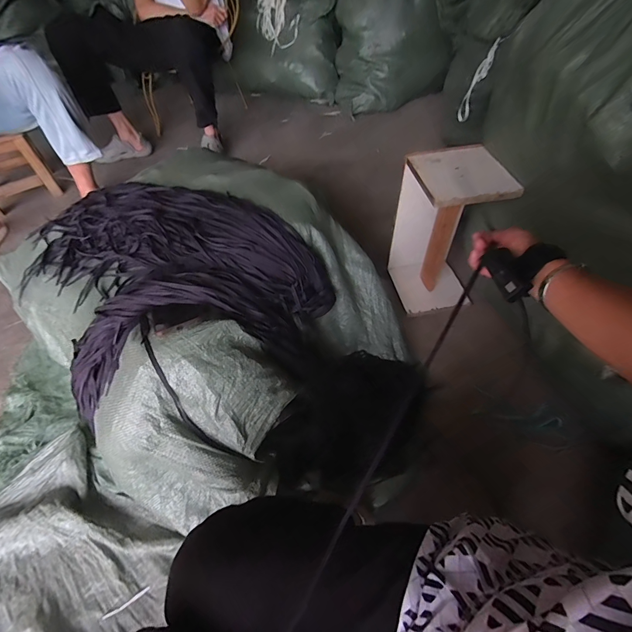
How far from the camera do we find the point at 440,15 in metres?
1.494

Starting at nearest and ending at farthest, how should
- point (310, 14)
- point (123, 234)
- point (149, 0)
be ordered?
point (123, 234) → point (149, 0) → point (310, 14)

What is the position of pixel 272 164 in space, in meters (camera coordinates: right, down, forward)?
(-0.272, -0.949, 2.148)

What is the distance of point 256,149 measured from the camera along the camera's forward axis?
2109mm

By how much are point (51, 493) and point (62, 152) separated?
1179 millimetres

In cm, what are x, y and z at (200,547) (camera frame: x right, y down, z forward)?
(-12.9, 25.8, 38.3)

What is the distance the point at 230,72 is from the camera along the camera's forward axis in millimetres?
1988

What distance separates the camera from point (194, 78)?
4.572 feet

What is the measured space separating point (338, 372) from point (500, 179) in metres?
0.620

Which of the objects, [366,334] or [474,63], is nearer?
[366,334]

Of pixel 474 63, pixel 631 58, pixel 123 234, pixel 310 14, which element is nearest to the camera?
pixel 631 58

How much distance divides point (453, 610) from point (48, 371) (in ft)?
3.693

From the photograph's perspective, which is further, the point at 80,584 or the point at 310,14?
the point at 310,14

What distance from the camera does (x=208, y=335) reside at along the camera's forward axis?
60.4cm

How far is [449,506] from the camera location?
0.751 m

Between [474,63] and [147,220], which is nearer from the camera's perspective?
[147,220]

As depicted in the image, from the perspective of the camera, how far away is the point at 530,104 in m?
0.679

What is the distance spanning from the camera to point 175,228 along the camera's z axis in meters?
0.753

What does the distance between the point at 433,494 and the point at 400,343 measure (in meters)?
0.377

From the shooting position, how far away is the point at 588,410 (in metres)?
0.868

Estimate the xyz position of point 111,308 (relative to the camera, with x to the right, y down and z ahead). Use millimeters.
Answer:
(-372, -14, 626)

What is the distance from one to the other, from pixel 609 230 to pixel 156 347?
2.785 ft

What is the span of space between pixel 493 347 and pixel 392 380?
1.067 ft
